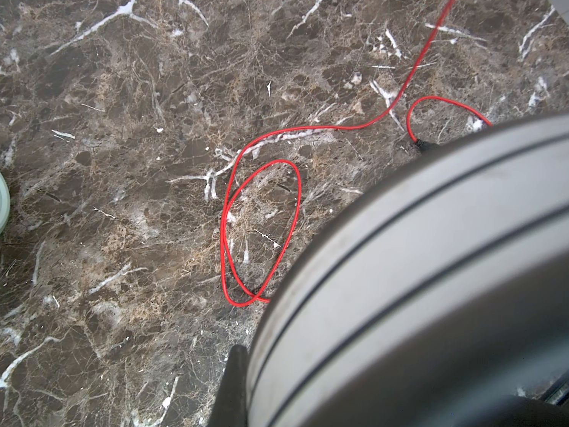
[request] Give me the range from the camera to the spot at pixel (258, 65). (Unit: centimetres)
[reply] 30.8 centimetres
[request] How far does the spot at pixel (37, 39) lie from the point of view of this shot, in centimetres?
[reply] 26.2 centimetres
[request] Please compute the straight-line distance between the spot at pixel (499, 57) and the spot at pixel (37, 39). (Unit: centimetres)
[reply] 57.2 centimetres
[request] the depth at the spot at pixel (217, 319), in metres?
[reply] 0.259 metres
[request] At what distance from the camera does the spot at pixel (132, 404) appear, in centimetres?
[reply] 23.3 centimetres
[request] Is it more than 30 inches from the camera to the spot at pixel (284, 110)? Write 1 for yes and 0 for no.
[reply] 0
